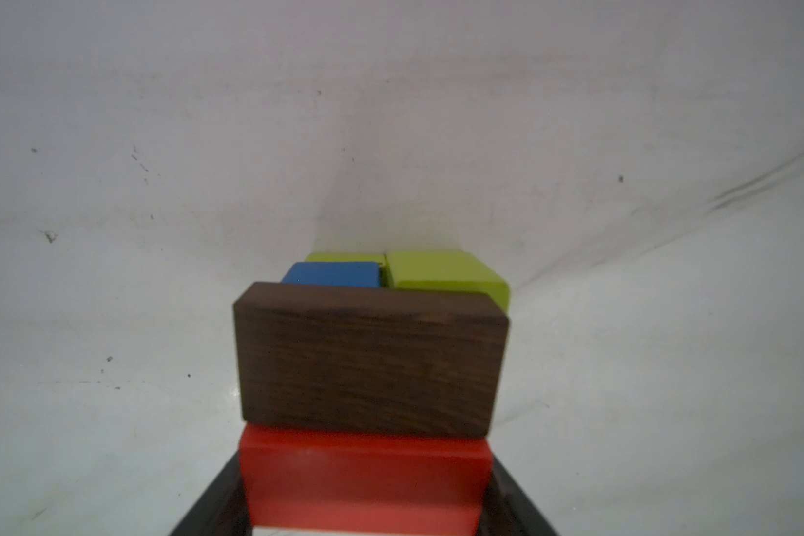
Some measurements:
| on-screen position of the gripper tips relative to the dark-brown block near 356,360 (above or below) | Below. |
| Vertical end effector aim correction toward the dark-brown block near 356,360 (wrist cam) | Up. |
